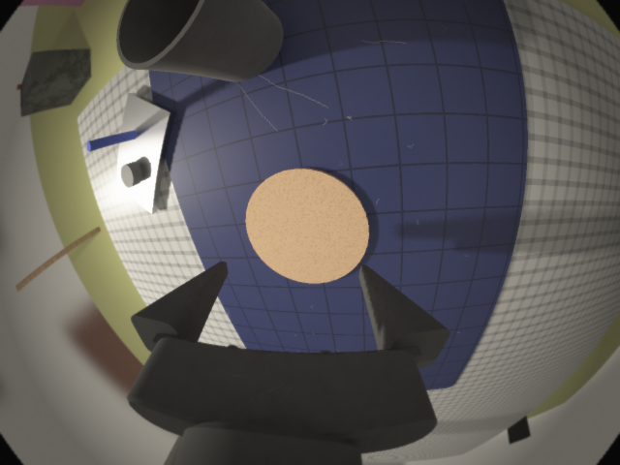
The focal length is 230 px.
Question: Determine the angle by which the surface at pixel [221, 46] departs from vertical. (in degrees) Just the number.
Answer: 0

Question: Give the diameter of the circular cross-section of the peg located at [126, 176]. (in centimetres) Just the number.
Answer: 2.6

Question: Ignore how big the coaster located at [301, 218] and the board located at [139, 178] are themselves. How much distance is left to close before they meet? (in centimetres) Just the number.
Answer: 10.3

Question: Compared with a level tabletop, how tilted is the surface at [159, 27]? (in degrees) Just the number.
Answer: 90

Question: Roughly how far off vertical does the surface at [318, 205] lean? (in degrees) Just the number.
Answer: 90

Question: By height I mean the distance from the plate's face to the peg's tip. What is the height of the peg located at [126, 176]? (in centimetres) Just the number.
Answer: 1.3

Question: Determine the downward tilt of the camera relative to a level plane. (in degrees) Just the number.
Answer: 60

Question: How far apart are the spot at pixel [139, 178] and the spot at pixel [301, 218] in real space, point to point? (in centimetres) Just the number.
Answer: 17.8

